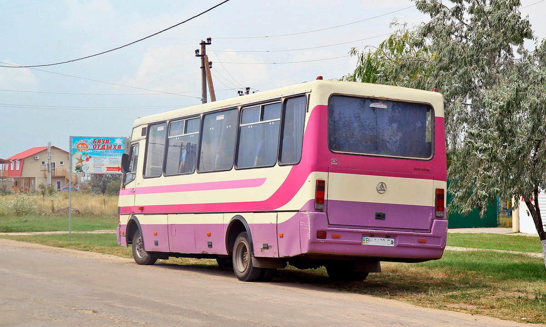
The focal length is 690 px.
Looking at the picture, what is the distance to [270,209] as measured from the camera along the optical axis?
11.4 meters

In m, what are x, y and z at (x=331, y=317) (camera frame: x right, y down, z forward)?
(0.67, 1.78, 7.91)

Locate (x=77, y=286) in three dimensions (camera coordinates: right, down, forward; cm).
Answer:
(-290, 183, 1017)

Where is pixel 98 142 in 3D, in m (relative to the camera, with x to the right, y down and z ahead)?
(-8.83, -1.05, 34.75)

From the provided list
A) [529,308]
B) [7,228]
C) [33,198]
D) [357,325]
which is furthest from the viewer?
[33,198]

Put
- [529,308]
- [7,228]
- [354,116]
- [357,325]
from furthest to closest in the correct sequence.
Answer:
[7,228], [354,116], [529,308], [357,325]

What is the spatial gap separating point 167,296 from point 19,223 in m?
27.4

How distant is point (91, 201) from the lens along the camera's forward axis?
143 ft

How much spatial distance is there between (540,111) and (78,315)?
8.17m

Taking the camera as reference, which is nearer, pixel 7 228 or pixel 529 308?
pixel 529 308

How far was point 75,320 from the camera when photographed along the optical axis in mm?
7254

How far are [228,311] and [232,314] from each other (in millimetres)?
170

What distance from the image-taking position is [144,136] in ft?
52.4

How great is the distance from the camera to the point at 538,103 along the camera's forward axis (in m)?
11.5

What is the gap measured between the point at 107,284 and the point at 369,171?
445 cm

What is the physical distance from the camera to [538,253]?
19.4m

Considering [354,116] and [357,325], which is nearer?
[357,325]

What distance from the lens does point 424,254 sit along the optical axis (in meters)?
11.1

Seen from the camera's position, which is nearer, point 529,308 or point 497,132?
point 529,308

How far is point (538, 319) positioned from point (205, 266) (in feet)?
30.0

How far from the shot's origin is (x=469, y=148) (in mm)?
12359

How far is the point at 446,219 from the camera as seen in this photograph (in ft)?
38.0

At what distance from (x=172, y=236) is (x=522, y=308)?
24.8 ft
